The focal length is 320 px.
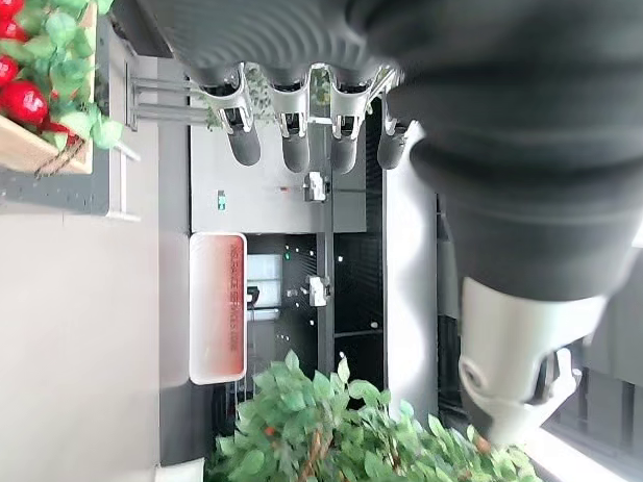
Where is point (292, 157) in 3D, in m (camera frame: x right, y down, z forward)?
(-0.019, -0.056, 0.224)

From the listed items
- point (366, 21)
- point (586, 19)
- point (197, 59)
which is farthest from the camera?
point (197, 59)

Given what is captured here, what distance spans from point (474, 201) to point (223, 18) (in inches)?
2.81

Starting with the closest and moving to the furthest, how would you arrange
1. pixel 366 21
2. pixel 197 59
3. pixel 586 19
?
pixel 586 19 < pixel 366 21 < pixel 197 59

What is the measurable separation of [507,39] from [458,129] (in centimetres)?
1.7

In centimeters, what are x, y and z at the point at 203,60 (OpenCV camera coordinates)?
(-3.2, -4.9, 9.5)

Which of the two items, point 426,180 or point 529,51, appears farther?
point 426,180

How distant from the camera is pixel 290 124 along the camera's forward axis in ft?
0.599

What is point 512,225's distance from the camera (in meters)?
0.070

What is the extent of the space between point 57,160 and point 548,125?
2.082 ft

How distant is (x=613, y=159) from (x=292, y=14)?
7.1 centimetres

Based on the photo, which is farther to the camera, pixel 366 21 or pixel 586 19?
pixel 366 21

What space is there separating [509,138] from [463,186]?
0.014 m

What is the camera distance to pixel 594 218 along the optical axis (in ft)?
0.206

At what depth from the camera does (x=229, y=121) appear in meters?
0.152

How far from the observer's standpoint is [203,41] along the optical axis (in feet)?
0.284

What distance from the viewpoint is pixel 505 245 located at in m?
0.073

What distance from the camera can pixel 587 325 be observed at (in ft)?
0.260

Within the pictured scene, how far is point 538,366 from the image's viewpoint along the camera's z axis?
86 millimetres

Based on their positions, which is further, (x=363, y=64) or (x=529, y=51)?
(x=363, y=64)

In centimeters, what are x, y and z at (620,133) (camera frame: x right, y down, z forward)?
(5.2, -1.8, 5.6)

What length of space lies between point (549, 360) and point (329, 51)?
100mm

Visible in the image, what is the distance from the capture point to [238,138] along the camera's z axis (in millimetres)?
177
